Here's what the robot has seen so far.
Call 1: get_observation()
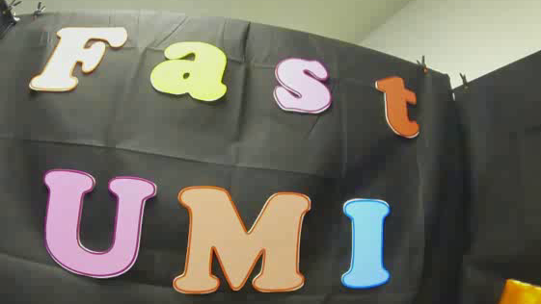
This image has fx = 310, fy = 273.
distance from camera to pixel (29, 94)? 702 millimetres.
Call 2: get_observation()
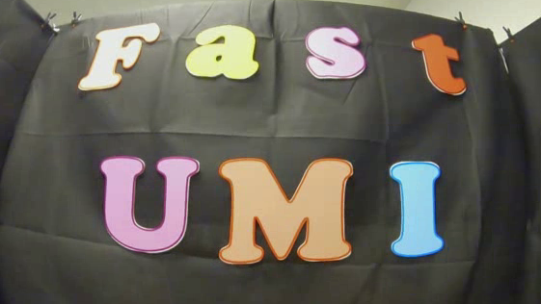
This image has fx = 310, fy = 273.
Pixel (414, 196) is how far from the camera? 686 millimetres.
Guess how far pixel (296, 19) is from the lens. 917 millimetres.
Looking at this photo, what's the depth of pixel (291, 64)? 858 millimetres.
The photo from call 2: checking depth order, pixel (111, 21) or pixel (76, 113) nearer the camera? Pixel (76, 113).
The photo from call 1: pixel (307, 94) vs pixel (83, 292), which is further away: Pixel (307, 94).
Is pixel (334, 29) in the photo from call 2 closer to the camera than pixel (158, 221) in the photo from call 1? No.
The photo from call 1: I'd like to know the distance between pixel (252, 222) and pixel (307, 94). 449 millimetres.
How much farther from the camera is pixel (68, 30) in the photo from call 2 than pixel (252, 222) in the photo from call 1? 306 millimetres.
